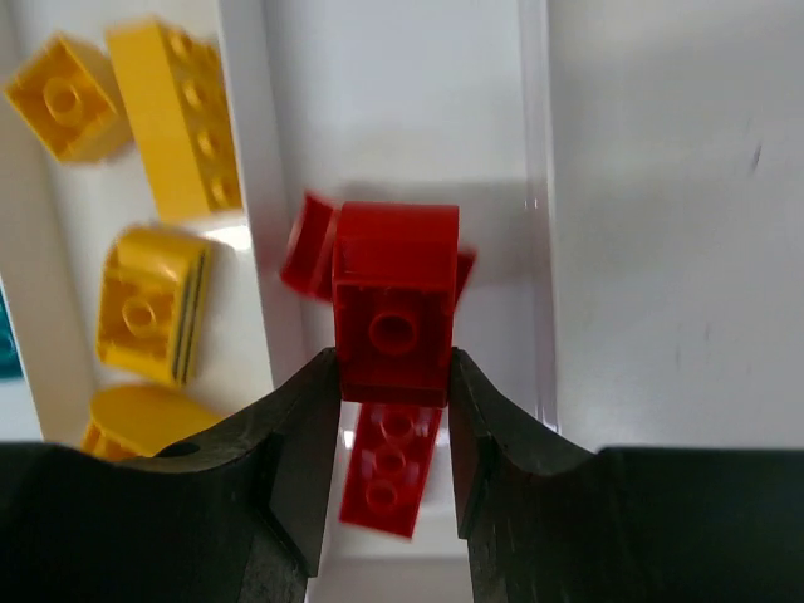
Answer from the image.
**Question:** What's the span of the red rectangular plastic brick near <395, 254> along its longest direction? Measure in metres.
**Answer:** I'd put the red rectangular plastic brick near <395, 254> at 0.057 metres.

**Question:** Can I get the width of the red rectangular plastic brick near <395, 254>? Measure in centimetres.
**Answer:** Probably around 3.2 centimetres.

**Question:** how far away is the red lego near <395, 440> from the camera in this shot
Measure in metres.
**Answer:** Roughly 0.188 metres.

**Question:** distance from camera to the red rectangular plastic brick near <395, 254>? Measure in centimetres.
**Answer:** The depth is 12.7 centimetres.

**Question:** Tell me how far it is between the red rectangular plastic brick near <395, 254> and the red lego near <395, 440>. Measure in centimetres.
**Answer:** About 8.9 centimetres.

